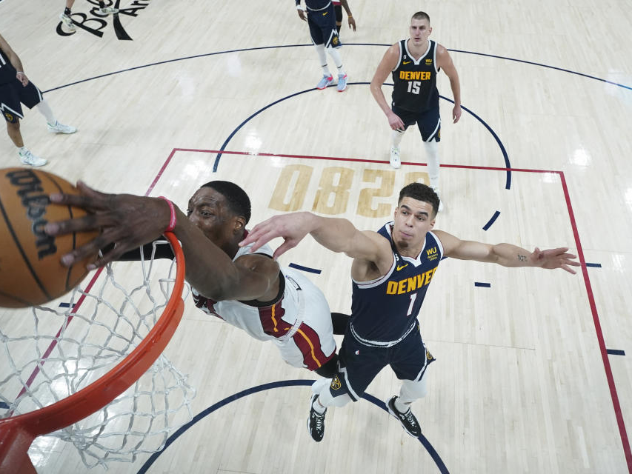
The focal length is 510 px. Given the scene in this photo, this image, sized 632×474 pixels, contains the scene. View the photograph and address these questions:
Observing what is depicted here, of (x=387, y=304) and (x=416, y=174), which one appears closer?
(x=387, y=304)

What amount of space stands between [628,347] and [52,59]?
339 inches

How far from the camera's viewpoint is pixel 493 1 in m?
9.29

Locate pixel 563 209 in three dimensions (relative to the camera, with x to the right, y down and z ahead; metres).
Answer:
(2.49, -0.28, 5.14)

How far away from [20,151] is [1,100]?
0.60 metres

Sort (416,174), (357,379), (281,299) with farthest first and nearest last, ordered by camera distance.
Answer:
(416,174) > (357,379) > (281,299)

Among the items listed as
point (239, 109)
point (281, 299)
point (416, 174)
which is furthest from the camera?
point (239, 109)

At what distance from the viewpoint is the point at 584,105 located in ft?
21.5

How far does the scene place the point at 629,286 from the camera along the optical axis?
441cm

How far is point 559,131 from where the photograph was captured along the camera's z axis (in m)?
6.14

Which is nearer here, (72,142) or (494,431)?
(494,431)

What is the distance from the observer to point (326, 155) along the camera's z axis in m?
5.92

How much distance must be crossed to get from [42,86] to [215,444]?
20.6 ft

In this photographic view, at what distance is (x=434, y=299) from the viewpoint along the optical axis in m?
4.36

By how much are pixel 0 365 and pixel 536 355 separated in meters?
4.21

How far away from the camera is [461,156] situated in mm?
5859

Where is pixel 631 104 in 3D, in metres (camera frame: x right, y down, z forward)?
(4.03, -1.70, 6.53)

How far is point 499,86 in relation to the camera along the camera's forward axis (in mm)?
6981

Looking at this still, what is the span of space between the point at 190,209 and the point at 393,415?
2.07 meters

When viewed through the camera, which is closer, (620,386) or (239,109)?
(620,386)

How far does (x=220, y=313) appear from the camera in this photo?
2.67m

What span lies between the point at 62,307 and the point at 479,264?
3.66m

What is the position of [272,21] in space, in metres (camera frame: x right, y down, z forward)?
(-0.77, -3.81, 8.91)
